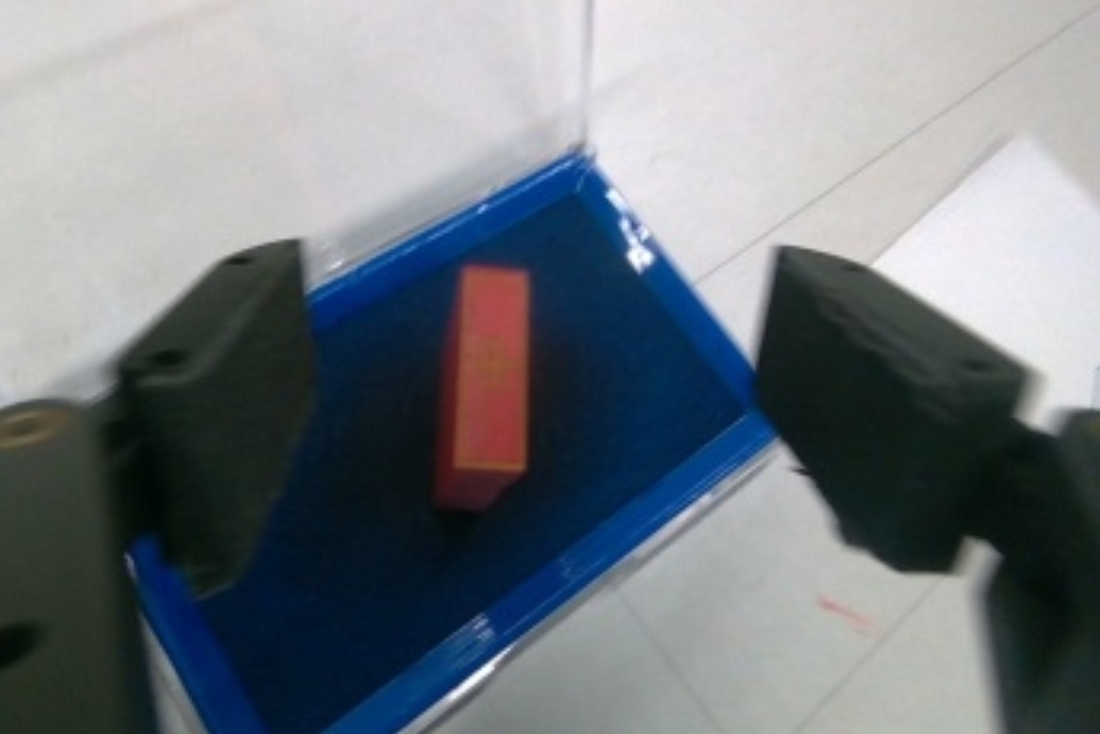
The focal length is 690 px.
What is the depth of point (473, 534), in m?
0.137
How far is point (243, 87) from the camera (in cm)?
18.2
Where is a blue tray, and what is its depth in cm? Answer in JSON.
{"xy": [390, 591], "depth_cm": 13.1}
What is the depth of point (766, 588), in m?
0.156
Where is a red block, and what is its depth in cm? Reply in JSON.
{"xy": [486, 371], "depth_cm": 11.0}
